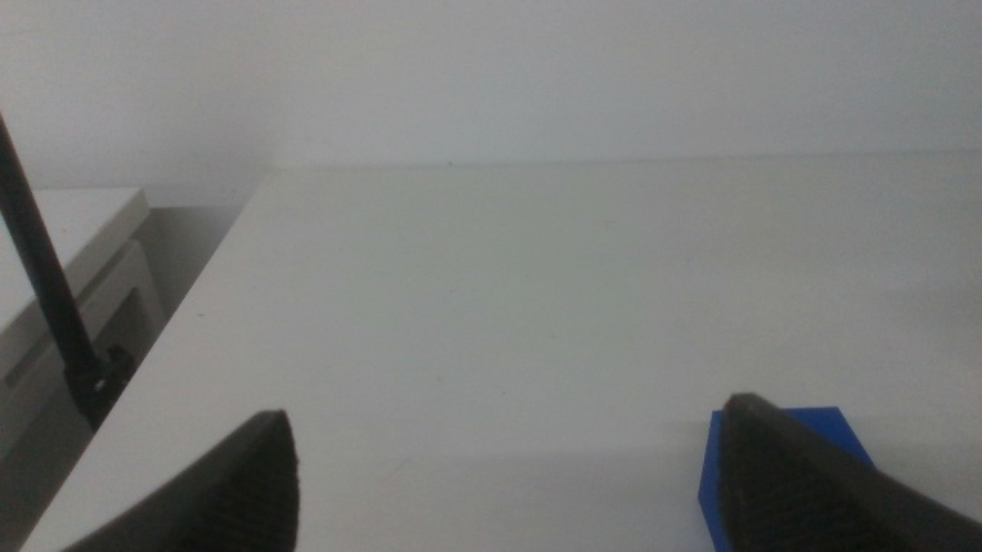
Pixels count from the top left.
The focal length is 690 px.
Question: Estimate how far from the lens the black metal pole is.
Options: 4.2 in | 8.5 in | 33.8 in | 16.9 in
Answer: 16.9 in

